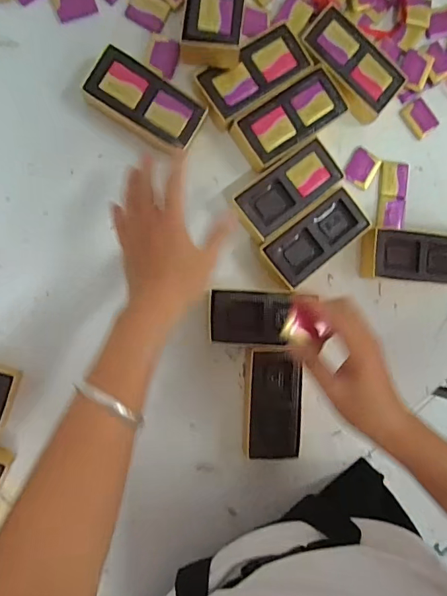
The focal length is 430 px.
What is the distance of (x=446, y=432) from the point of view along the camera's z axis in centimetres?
134.1

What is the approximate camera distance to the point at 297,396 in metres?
0.44

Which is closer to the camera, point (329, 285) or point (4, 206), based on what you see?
point (4, 206)

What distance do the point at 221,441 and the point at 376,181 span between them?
1.113 ft

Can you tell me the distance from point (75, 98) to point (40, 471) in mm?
351

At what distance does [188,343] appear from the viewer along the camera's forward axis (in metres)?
0.45

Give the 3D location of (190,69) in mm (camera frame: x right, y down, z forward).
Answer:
(-33, -229, 426)

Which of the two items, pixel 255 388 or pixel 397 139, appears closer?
pixel 255 388

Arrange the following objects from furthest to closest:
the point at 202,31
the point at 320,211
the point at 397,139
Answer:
the point at 397,139 → the point at 320,211 → the point at 202,31

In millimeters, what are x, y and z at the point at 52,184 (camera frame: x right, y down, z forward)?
(-173, -115, 432)

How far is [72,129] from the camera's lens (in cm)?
43.0

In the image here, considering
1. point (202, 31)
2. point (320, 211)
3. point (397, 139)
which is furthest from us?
point (397, 139)

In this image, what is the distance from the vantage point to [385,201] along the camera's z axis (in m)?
0.48

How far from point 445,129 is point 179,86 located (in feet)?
1.02

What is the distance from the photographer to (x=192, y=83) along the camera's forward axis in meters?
0.42

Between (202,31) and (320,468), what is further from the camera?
(320,468)

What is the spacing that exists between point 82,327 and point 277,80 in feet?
1.06

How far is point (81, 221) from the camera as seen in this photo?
434mm

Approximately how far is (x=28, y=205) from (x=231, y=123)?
22.1 centimetres

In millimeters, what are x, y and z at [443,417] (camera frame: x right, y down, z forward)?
(695, 377, 1346)

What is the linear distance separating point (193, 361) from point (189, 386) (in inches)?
1.09

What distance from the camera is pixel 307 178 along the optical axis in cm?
44.2

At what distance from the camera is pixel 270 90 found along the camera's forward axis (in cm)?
43.7
